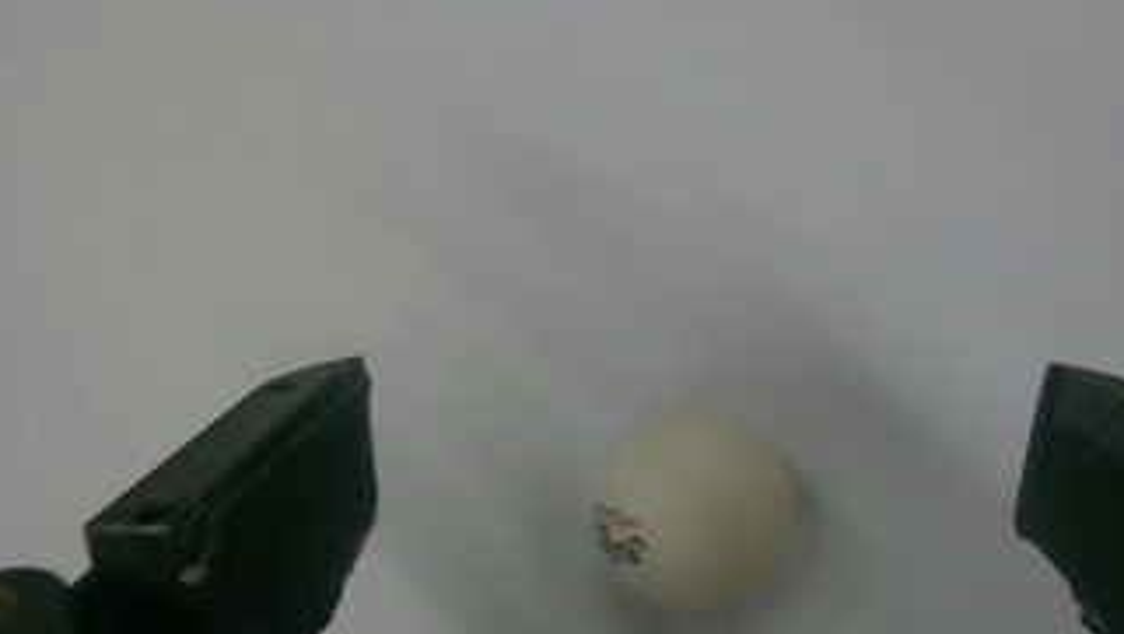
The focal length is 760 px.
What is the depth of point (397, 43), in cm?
22.4
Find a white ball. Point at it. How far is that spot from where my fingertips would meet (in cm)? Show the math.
Where the fingertips would meet: at (678, 401), depth ≈ 11.2 cm
White ball: at (695, 509), depth ≈ 14.0 cm
Forward = object depth − fingertip depth = 14.0 − 11.2 = 2.8 cm
Right of the fingertips ≈ 0.5 cm
Down from the fingertips ≈ 2.2 cm
Straight-line distance = √(forward² + right² + down²) = √(2.8² + 0.5² + 2.2²) = 3.6 cm
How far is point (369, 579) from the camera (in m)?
0.168
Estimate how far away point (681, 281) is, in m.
0.200
